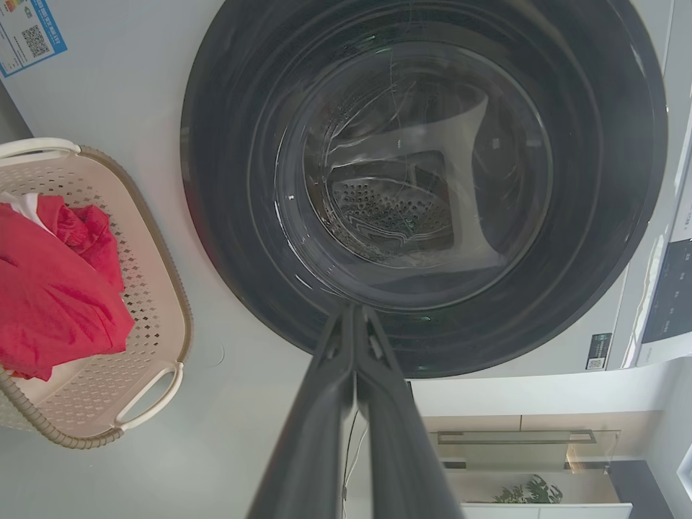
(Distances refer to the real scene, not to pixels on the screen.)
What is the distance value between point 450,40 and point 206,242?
12.45 inches

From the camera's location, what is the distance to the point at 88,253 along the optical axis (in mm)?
405

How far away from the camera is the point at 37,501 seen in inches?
15.31

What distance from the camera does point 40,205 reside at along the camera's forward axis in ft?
1.222

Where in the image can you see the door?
[607, 238]

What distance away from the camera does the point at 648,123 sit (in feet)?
0.966

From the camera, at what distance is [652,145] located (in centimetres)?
30.1

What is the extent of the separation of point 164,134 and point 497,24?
0.333 m

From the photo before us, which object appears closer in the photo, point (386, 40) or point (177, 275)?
point (386, 40)

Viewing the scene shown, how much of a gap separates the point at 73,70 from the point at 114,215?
6.01 inches

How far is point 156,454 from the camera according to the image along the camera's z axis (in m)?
0.594

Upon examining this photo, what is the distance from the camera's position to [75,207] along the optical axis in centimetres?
39.6

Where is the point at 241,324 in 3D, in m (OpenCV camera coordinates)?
(-0.141, 0.090, 0.476)

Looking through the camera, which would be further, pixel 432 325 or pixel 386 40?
pixel 432 325

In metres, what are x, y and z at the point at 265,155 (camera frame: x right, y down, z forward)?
(-0.083, -0.108, 0.372)

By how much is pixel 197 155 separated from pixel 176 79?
2.84 inches

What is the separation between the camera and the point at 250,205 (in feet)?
1.266

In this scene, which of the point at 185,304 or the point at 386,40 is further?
the point at 185,304
